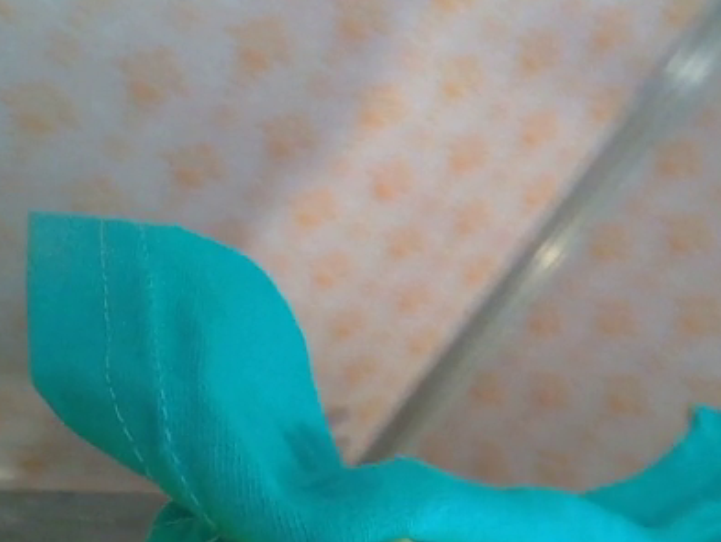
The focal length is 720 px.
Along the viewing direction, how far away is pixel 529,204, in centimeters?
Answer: About 90.4 cm.
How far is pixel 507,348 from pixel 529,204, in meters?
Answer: About 0.193 m.
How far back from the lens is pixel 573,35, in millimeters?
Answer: About 769 mm.
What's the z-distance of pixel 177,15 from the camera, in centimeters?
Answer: About 55.5 cm.
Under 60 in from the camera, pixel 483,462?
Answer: Yes.
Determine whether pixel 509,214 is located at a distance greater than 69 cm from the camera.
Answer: Yes.
